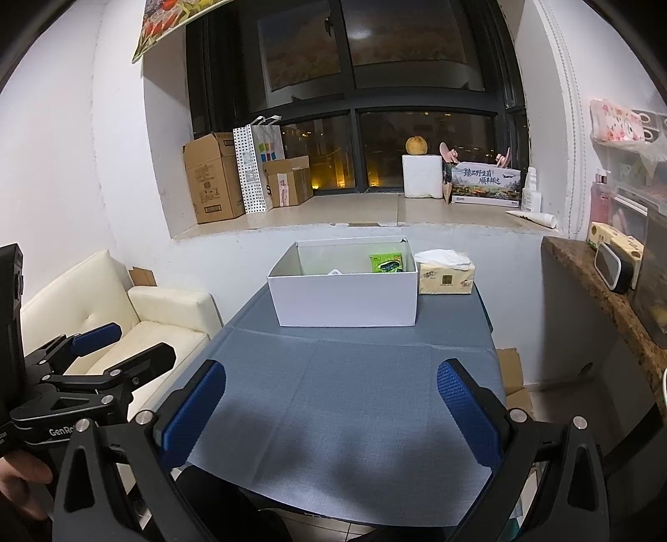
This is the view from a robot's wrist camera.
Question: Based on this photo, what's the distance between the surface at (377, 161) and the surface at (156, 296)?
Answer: About 49 in

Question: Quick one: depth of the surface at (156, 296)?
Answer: About 41 in

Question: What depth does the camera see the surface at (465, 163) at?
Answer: About 31 in

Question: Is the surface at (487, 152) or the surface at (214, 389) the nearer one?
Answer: The surface at (214, 389)

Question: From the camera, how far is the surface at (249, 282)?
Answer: About 37 in

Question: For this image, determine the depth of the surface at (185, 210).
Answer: About 40 in

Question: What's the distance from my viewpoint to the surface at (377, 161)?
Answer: About 44 in

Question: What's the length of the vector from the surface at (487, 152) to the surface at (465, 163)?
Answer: About 13 in

